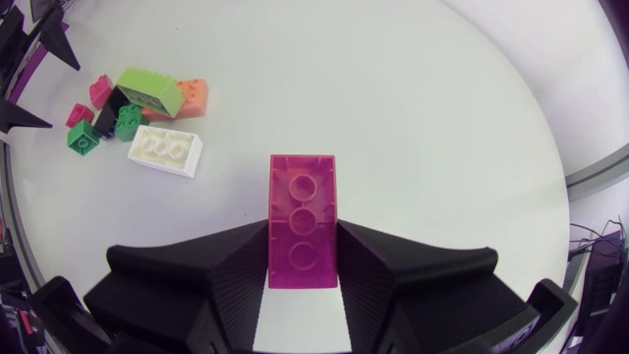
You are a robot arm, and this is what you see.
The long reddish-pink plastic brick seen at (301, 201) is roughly 3.4 cm across.
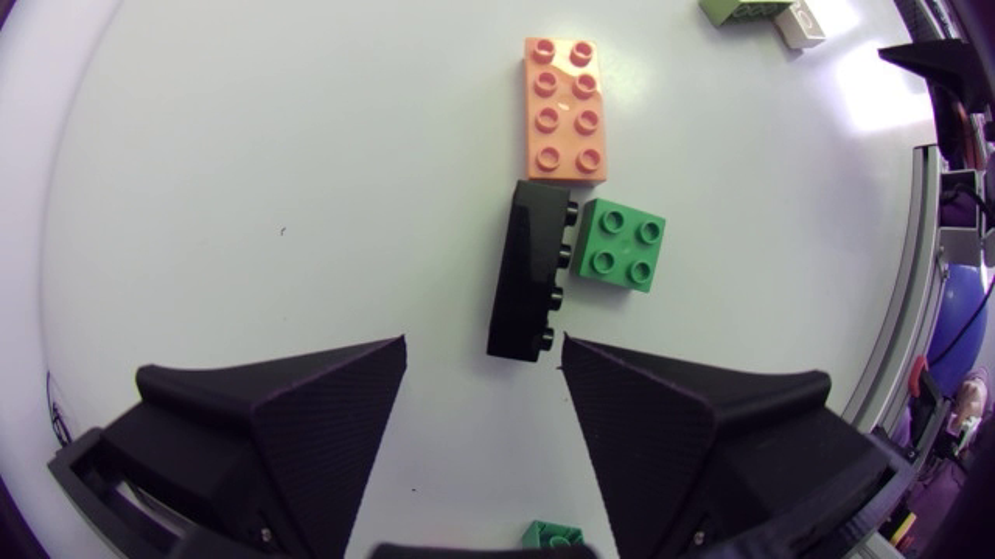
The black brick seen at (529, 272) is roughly 1.9 cm across.
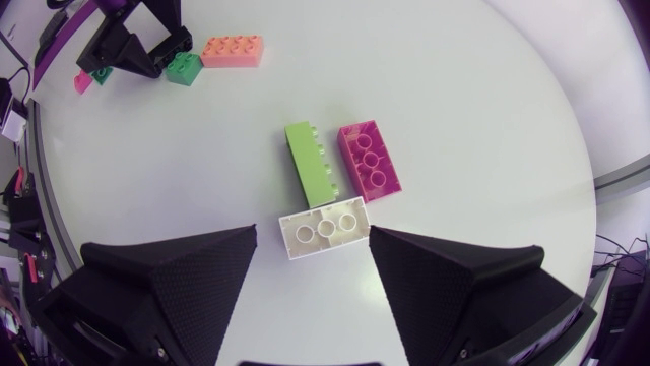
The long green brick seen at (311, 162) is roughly 2.1 cm across.
